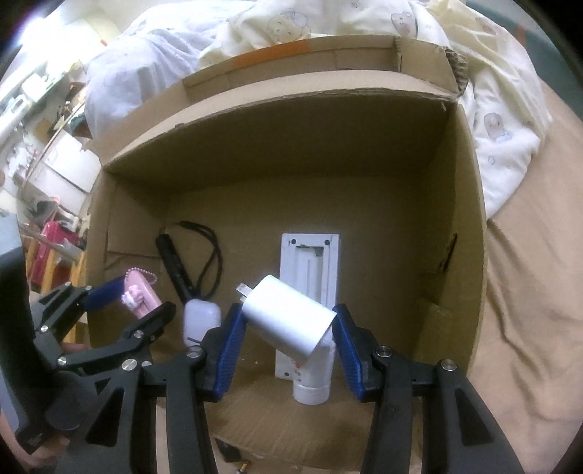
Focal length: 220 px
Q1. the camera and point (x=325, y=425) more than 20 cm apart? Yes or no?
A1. no

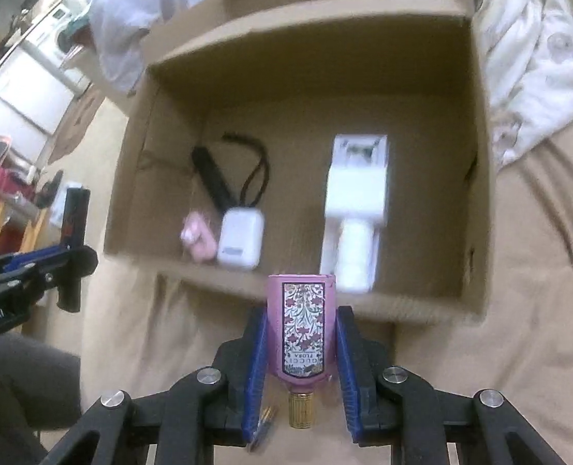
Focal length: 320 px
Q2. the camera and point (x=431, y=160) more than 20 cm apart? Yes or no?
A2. yes

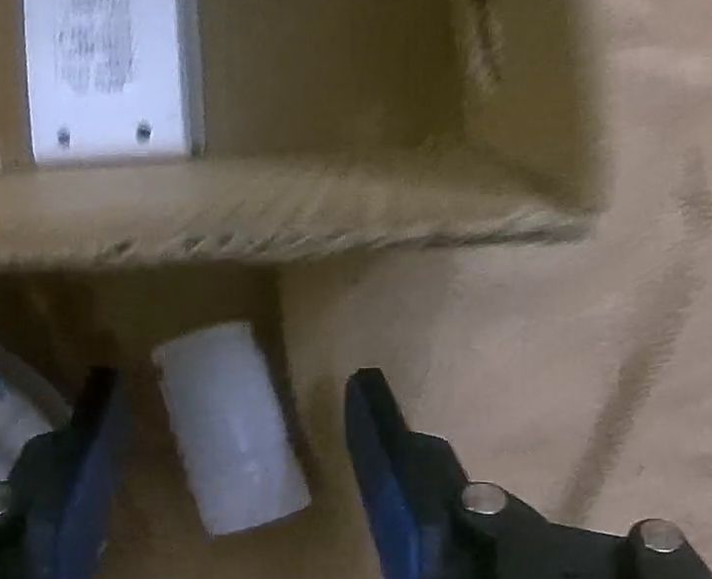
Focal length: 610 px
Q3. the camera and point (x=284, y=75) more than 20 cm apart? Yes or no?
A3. no

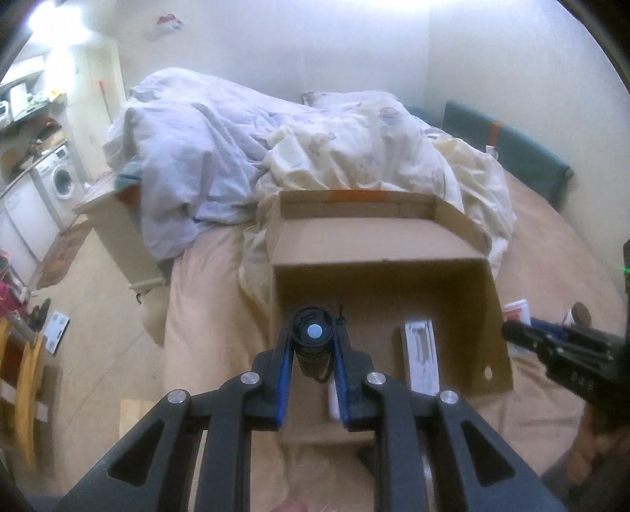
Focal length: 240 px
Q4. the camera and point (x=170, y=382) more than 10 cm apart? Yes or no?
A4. yes

